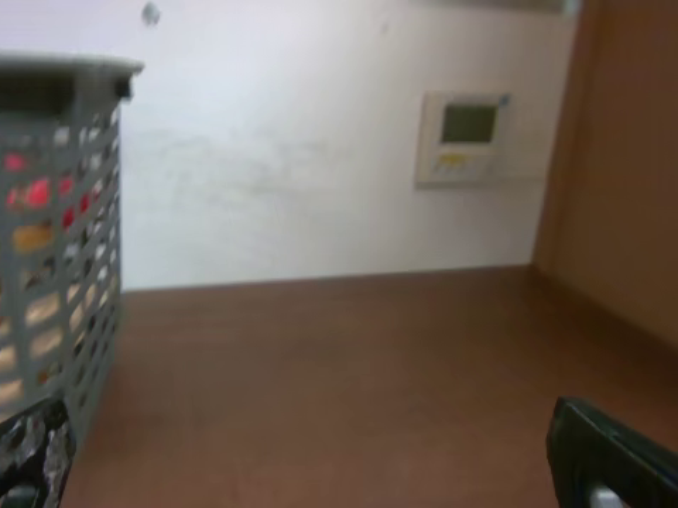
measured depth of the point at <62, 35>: 47.8 centimetres
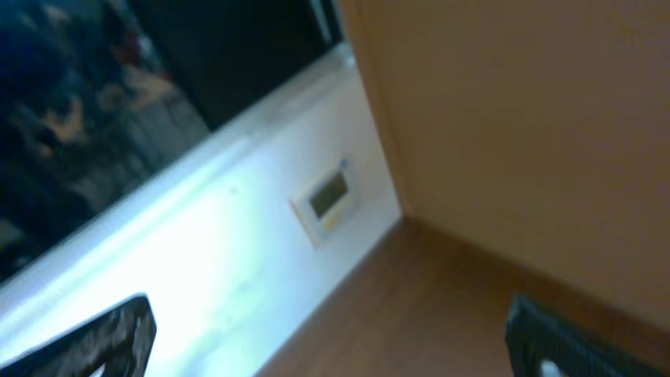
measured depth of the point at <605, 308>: 52.3 centimetres
